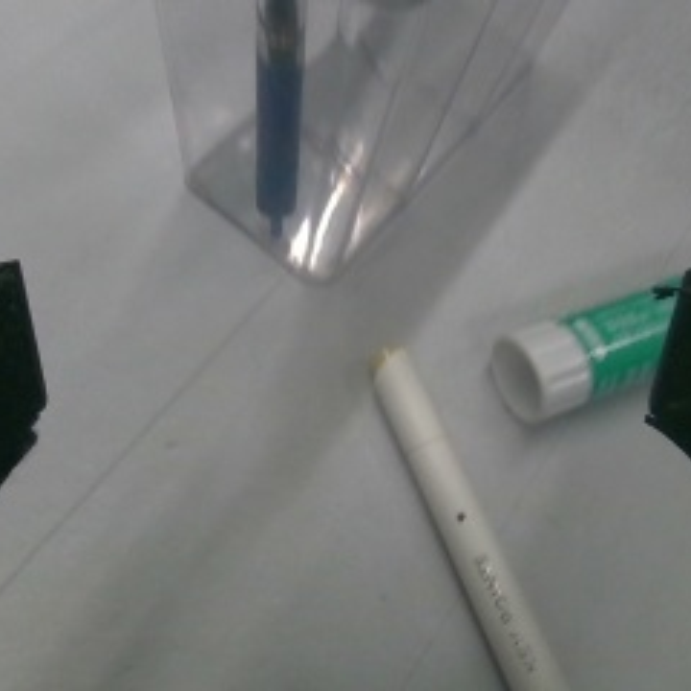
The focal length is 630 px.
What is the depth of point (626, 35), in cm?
23.6
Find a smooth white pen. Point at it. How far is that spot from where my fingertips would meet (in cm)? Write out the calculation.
Where the fingertips would meet: at (332, 318), depth ~ 10.8 cm
Smooth white pen: at (493, 591), depth ~ 15.3 cm
Forward = object depth - fingertip depth = 15.3 - 10.8 = 4.5 cm
Right of the fingertips ~ 4.2 cm
Down from the fingertips ~ 6.5 cm
Total distance = sqrt(forward**2 + right**2 + down**2) = sqrt(4.5**2 + 4.2**2 + 6.5**2) = 9.0 cm
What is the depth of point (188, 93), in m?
0.15
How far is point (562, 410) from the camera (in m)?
0.17
